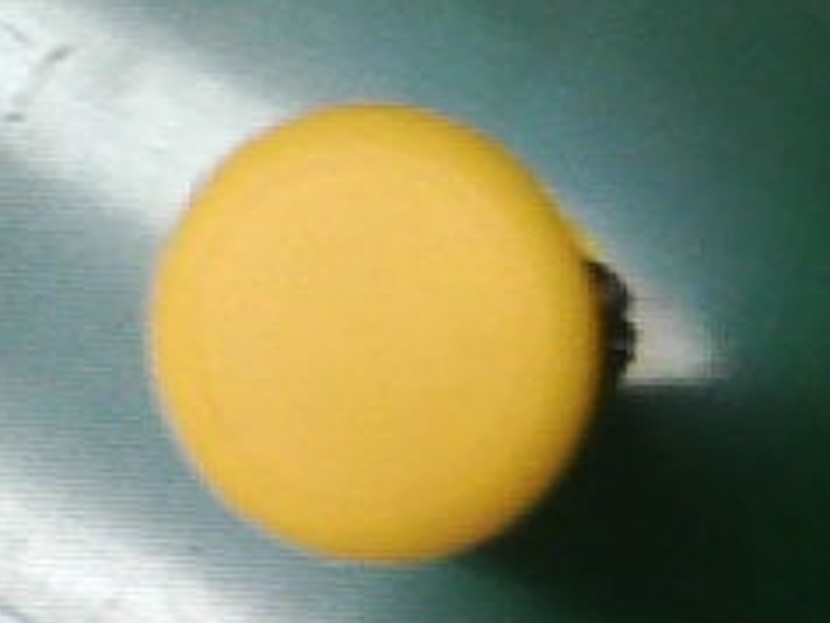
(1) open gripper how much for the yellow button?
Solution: The yellow button: about 27 millimeters.
